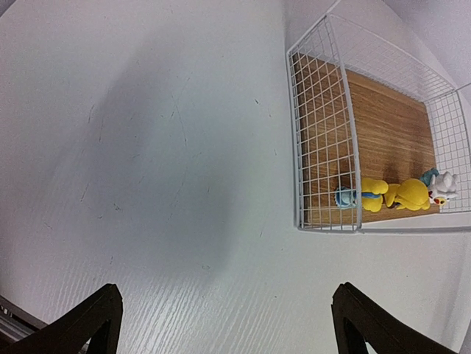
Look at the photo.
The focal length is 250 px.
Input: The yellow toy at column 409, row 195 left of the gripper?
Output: No.
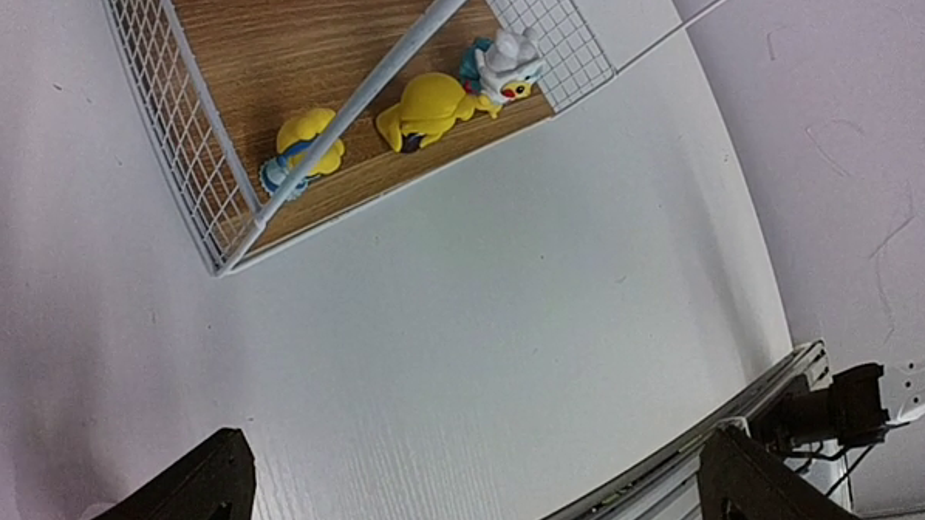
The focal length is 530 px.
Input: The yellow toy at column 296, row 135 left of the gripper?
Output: Yes.
